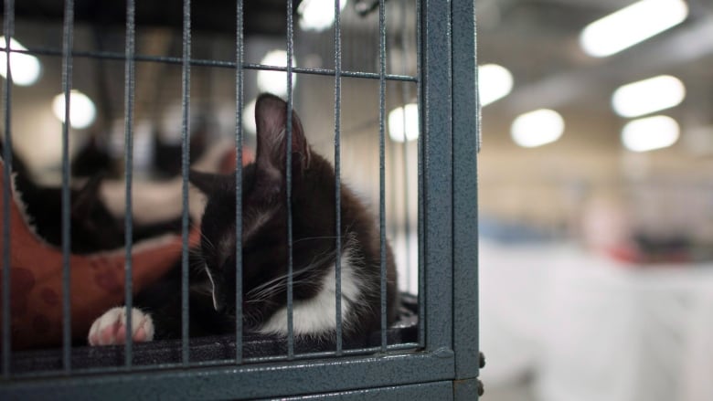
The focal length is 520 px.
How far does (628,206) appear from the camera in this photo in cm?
513

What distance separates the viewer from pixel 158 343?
1.82 feet

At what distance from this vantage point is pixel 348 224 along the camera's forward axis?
722 mm

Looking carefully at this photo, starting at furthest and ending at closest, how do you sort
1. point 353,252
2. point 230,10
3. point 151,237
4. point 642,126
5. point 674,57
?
point 642,126
point 674,57
point 230,10
point 151,237
point 353,252

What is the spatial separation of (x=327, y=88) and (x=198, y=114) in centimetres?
165

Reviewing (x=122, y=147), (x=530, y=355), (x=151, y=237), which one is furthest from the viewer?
(x=122, y=147)

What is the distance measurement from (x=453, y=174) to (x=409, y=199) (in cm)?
51

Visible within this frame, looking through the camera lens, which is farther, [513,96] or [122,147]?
[513,96]

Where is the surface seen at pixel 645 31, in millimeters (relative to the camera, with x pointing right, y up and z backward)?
(1921, 1123, -3447)

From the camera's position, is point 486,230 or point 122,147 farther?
point 486,230

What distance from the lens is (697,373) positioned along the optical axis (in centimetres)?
199

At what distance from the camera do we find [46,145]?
11.0ft

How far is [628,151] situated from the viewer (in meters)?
9.16

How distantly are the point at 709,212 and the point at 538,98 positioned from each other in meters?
2.42

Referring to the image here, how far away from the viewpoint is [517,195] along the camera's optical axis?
26.7 feet

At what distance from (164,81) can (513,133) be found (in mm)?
6925

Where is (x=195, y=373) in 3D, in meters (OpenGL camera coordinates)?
(-0.16, -0.17, -0.51)

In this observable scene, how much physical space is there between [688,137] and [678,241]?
5.48m

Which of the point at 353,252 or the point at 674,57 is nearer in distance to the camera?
the point at 353,252

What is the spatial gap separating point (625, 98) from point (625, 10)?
136 inches

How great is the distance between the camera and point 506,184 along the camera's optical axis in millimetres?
8148

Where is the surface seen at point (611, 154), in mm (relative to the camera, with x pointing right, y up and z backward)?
(4548, 814, -9242)

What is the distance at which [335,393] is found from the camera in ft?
1.84
